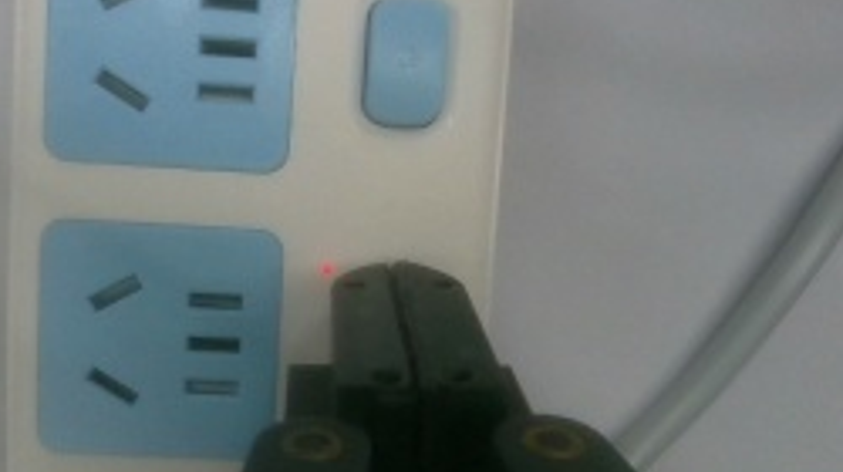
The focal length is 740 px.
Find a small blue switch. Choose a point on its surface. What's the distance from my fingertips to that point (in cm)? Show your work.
Where the fingertips would meet: at (380, 315), depth ≈ 11.2 cm
Small blue switch: at (409, 55), depth ≈ 10.4 cm
Ahead = object depth − fingertip depth = 10.4 − 11.2 = -0.8 cm
Right of the fingertips ≈ 0.4 cm
Down from the fingertips ≈ -3.7 cm
Straight-line distance = √(ahead² + right² + down²) = √((-0.8)² + 0.4² + (-3.7)²) = 3.8 cm
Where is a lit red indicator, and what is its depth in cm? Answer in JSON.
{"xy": [328, 271], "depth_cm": 10.7}
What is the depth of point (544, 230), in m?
0.14
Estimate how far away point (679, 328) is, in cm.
14.2
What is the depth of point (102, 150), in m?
0.10
